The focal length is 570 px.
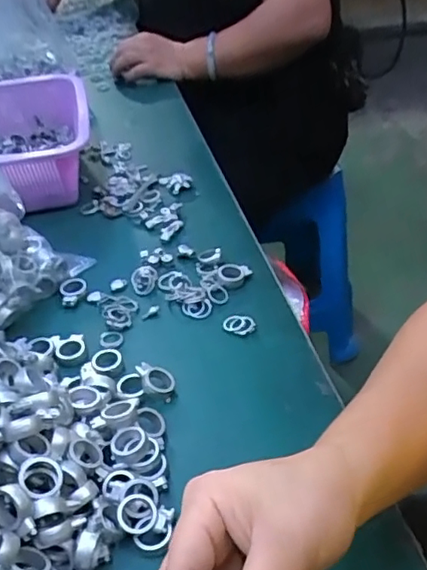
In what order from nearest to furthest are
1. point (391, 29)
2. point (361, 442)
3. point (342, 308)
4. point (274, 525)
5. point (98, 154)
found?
1. point (274, 525)
2. point (361, 442)
3. point (98, 154)
4. point (342, 308)
5. point (391, 29)

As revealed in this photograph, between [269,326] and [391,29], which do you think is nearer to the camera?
[269,326]

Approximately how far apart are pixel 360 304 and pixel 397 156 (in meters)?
0.562

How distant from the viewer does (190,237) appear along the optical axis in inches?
24.19

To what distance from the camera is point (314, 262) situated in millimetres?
1652

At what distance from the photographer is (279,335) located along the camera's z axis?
0.506 metres

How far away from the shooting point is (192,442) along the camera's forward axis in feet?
1.374

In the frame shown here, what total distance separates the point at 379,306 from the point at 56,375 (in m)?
1.358

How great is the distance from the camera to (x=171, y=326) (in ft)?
1.716

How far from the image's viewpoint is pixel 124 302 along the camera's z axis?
55.0 cm

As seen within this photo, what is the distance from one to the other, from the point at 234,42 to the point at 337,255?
53.3 cm

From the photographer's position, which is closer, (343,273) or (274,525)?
(274,525)

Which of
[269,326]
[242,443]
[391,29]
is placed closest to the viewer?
[242,443]

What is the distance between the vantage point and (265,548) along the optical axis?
0.225 m

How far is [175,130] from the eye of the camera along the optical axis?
2.574ft

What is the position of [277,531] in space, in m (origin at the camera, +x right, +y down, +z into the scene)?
(0.027, 0.104, 0.229)

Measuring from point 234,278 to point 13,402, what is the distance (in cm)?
24.5

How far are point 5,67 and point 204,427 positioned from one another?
25.18 inches

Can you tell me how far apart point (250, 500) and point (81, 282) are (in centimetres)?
37.1

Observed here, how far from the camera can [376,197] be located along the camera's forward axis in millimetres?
1841

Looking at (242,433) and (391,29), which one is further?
(391,29)

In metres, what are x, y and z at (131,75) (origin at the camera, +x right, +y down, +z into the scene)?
(-0.116, -0.291, 0.890)

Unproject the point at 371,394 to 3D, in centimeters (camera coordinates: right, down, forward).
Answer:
(9.0, 6.2, 31.7)
